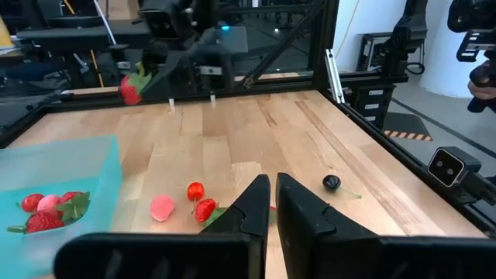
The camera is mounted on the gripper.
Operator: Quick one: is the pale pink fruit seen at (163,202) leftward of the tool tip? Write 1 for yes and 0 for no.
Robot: 1
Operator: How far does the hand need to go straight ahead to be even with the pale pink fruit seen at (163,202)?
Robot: 0.178 m ahead.
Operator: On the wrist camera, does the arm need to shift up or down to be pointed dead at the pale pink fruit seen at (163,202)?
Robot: Down, toward the pale pink fruit seen at (163,202).
